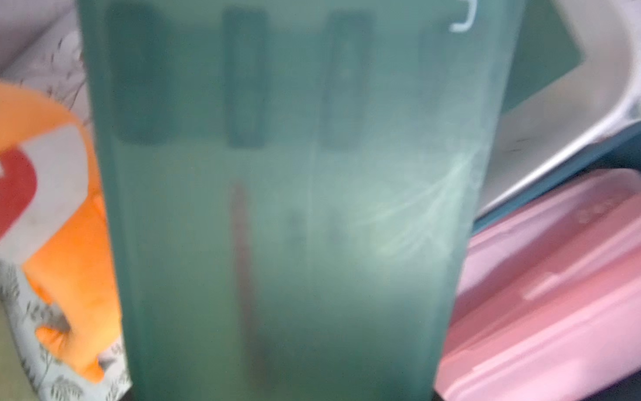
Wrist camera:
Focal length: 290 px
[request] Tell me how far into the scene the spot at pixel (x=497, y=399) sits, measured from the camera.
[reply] It's 0.204 m away.
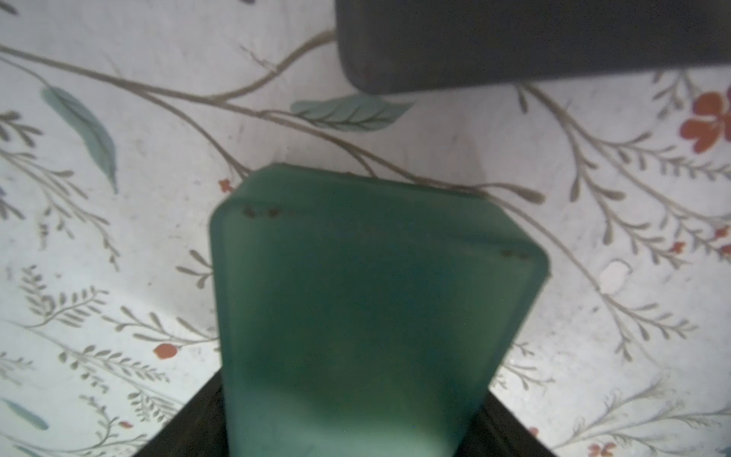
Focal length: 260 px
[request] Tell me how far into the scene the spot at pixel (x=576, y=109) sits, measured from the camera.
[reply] It's 0.060 m away.
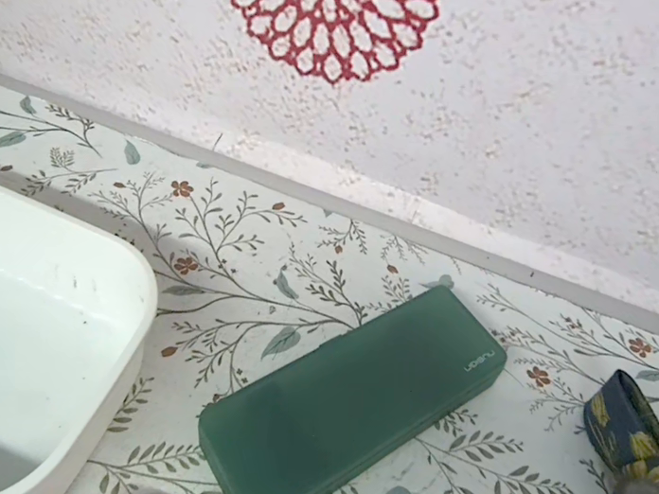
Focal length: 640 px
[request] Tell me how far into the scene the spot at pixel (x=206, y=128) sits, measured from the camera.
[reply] It's 0.574 m away.
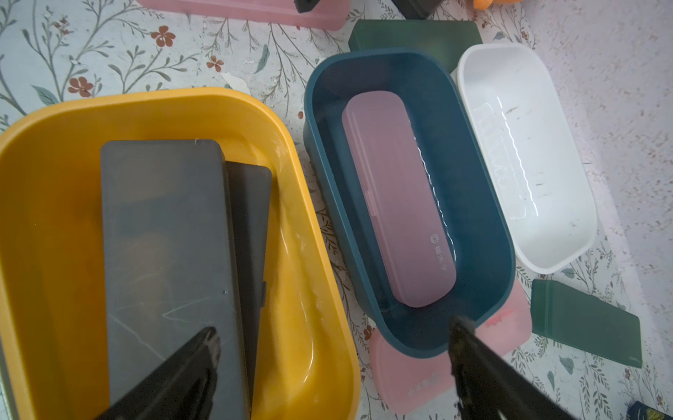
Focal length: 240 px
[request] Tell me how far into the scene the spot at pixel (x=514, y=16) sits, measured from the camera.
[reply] It's 0.419 m away.
